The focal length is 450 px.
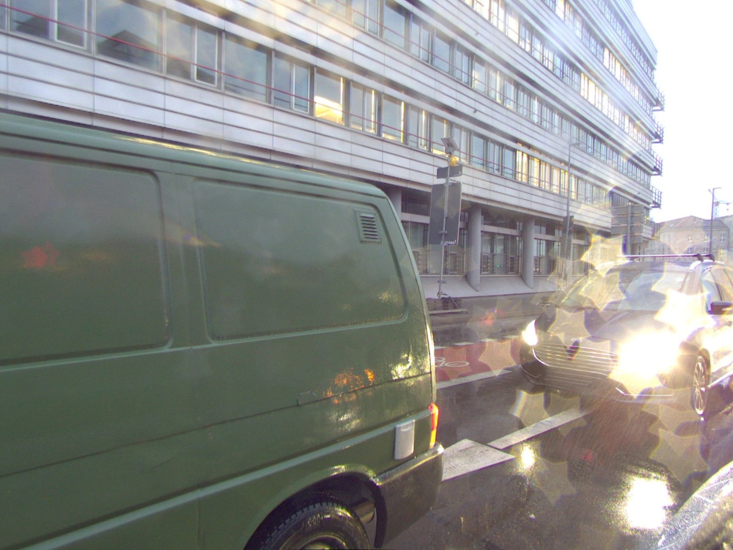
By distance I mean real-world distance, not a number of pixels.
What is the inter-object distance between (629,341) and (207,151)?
4.78 meters

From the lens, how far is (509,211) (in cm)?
2466

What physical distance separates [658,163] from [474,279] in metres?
35.6

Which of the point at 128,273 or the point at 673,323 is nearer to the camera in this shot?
the point at 128,273

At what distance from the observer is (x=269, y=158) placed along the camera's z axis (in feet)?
5.73

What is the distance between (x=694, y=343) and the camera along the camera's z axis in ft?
15.8

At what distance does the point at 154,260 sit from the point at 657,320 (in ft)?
17.5

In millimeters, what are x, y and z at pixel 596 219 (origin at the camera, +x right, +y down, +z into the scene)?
(15616, -3651, 31786)

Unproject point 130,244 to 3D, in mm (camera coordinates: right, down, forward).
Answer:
(-698, -85, 1307)

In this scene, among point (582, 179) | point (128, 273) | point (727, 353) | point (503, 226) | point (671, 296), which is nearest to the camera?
point (128, 273)

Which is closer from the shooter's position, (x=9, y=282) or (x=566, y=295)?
(x=9, y=282)

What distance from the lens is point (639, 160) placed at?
40.2 metres

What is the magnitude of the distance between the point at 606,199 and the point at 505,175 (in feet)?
50.1

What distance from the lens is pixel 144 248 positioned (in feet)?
3.93

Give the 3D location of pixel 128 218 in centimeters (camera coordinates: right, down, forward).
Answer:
(-65, -15, 120)

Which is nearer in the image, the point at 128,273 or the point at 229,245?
the point at 128,273

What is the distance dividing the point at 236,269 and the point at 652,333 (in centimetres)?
487

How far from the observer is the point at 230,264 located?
1343 millimetres

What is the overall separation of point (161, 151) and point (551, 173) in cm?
2801

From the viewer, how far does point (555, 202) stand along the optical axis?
1053 inches

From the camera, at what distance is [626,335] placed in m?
4.87

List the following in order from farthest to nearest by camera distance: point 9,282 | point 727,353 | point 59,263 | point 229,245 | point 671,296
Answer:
point 671,296 > point 727,353 > point 229,245 > point 59,263 > point 9,282

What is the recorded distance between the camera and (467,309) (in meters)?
15.9
